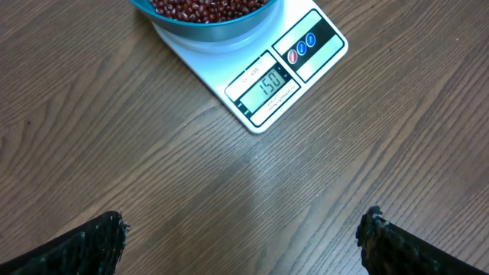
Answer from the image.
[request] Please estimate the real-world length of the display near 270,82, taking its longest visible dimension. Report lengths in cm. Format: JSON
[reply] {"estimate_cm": 5.1}
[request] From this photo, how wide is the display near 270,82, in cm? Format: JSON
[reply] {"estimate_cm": 2.1}
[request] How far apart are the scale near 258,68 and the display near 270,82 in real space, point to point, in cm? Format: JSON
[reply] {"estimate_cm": 2.0}
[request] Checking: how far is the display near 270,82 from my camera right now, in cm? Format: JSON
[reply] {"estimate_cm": 26.9}
